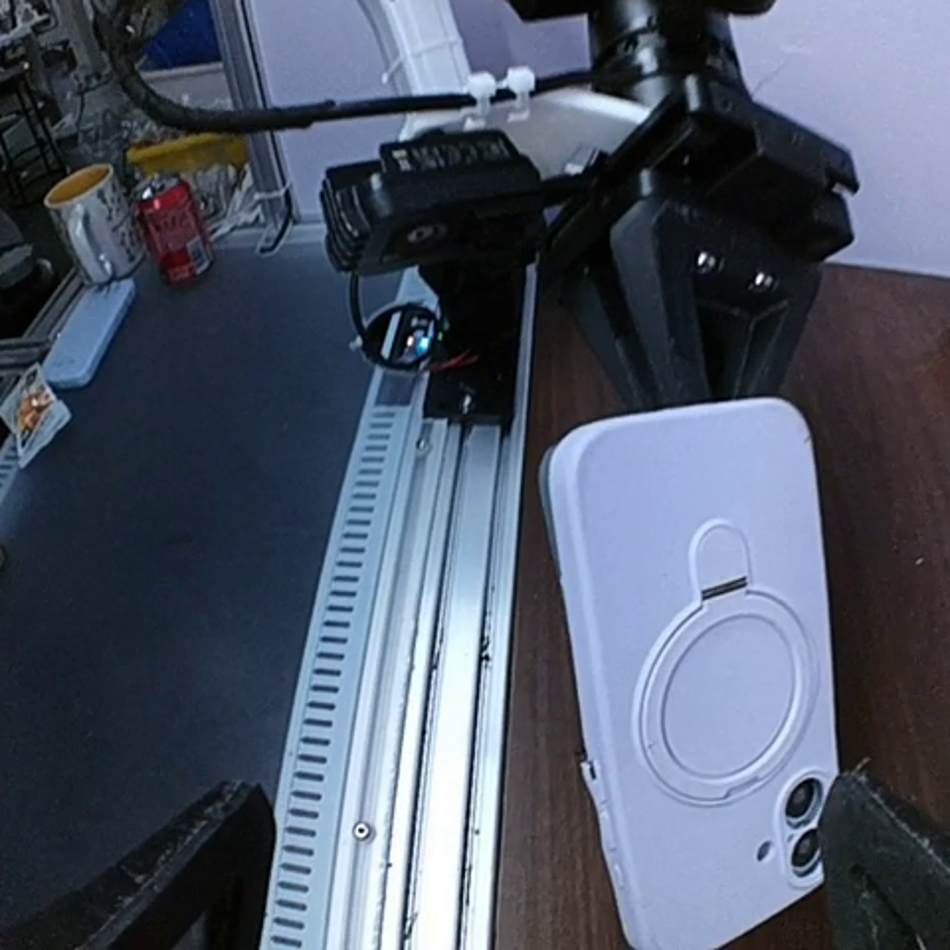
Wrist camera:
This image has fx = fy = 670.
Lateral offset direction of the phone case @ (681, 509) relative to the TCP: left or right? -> right
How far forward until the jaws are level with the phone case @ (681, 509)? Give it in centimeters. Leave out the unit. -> 7
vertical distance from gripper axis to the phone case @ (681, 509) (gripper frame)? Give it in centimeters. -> up by 2
